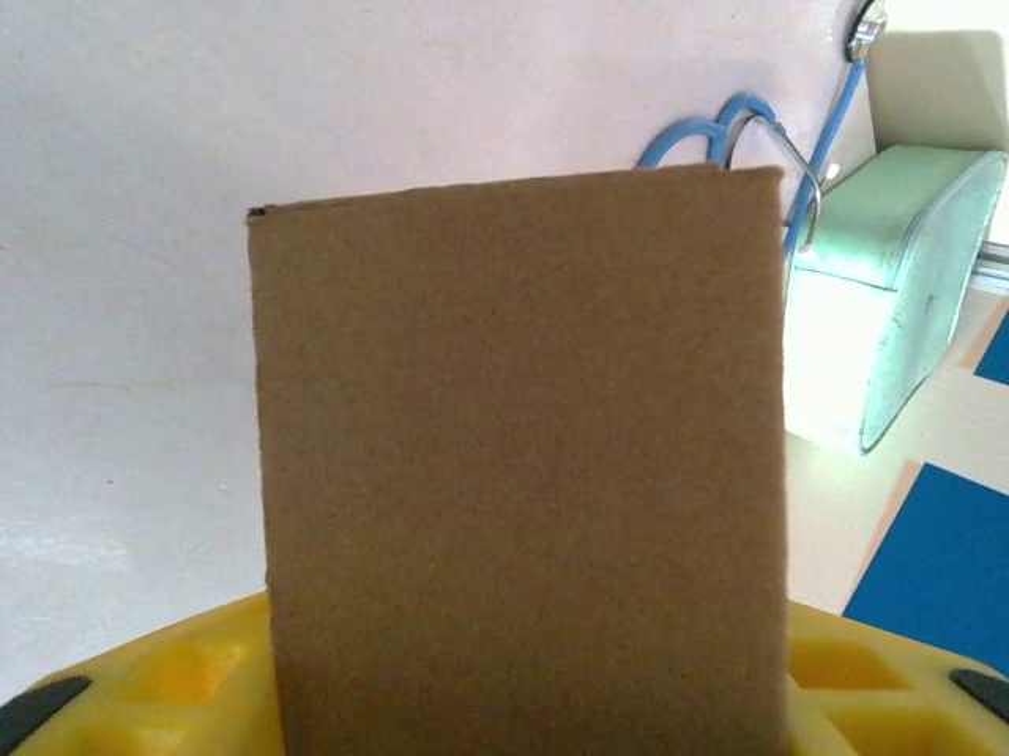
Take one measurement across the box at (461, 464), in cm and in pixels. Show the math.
Actual span ≈ 4.7 cm
Endpoints: (262, 467), (784, 460)
Span in the image = sqrt((784 - 262)^2 + (467 - 460)^2) = 522 px
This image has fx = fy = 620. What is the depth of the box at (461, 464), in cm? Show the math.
Distance = focal length * actual span / span in the image = 620 * 4.7 / 522 = 5.6 cm
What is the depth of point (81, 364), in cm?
19.3
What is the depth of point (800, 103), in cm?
44.7
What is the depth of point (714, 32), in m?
0.350
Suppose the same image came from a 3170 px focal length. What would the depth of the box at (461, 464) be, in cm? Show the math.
Distance = focal length * actual span / span in the image = 3170 * 4.7 / 522 = 28.5 cm
